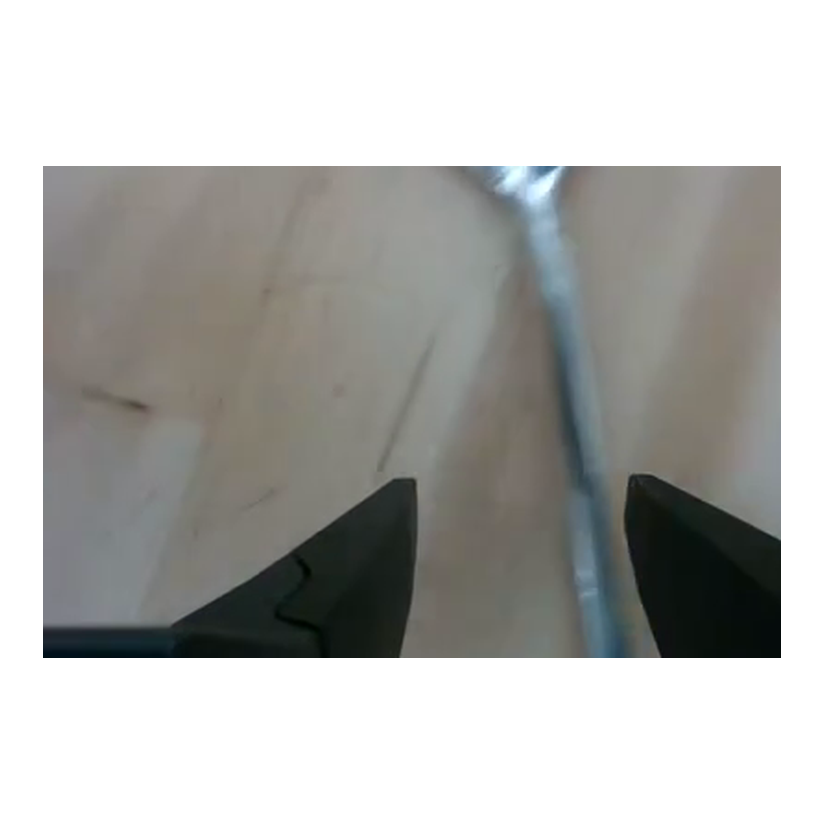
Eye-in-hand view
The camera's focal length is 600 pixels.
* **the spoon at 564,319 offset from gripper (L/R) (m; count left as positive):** -0.01
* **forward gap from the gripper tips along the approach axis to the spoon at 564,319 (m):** 0.03
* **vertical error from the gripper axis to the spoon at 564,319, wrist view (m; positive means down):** -0.03
